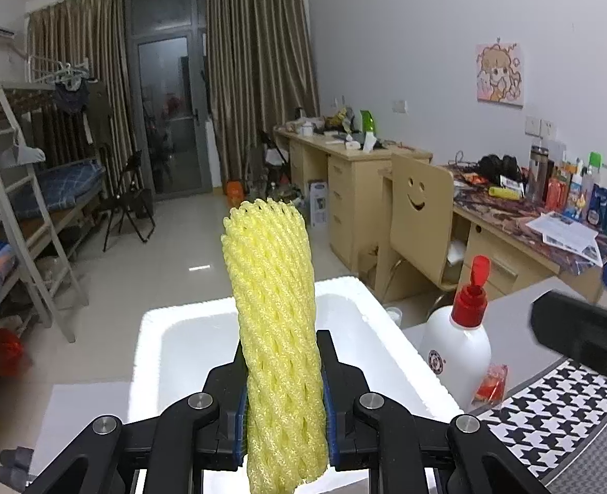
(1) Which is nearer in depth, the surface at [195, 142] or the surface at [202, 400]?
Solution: surface at [202, 400]
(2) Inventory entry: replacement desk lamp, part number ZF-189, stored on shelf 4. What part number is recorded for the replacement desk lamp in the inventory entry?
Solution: ZF-189
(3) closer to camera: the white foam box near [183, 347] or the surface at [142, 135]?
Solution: white foam box near [183, 347]
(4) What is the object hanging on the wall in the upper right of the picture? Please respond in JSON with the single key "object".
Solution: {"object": "cartoon-style picture"}
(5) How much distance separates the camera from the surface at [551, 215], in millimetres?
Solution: 853
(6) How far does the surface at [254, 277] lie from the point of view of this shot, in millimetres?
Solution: 108
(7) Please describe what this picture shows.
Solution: A black gripper holds a yellow foam net sleeve above a white box in a dormitory-style room with desks, a bunk bed and curtains.
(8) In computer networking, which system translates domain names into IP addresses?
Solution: The Domain Name System (DNS)
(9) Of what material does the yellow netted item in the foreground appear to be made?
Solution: Soft plastic foam netting
